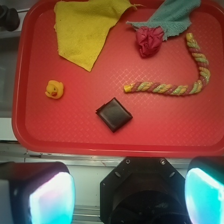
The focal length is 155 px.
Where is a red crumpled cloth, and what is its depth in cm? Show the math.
Location: (148, 41)
Endpoints: (149, 28), (149, 56)
Size in the image = 56 - 28 = 28 px
Real size ≈ 4.9 cm
Distance from the camera = focal length * real size / size in the image = 155 * 4.9 / 28 = 27.1 cm
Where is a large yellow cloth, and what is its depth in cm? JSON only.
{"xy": [87, 28], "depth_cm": 28.9}
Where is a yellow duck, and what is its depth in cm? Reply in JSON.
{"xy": [54, 89], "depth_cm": 26.6}
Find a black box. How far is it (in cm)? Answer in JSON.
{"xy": [114, 114], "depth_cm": 26.1}
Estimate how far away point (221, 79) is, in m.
0.28
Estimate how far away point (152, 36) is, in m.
0.25
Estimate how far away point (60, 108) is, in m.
0.29
